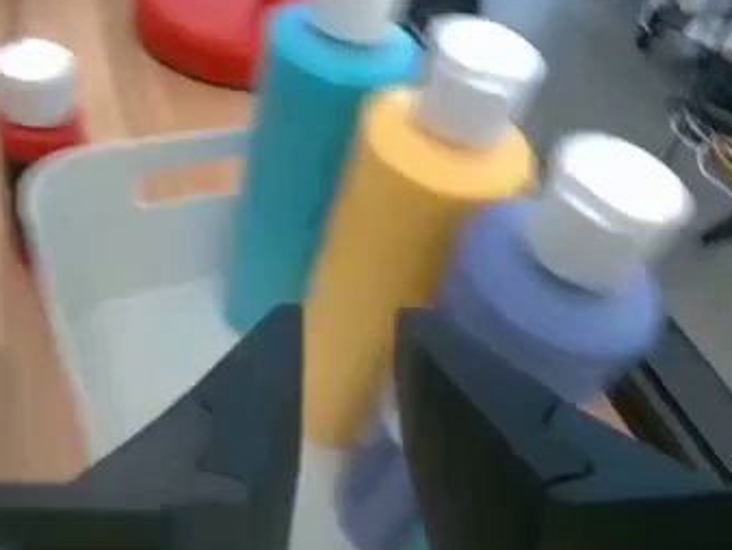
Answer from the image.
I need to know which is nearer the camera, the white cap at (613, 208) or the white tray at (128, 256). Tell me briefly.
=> Pretty sure it's the white cap.
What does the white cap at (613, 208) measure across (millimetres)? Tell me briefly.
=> My estimate is 28 mm.
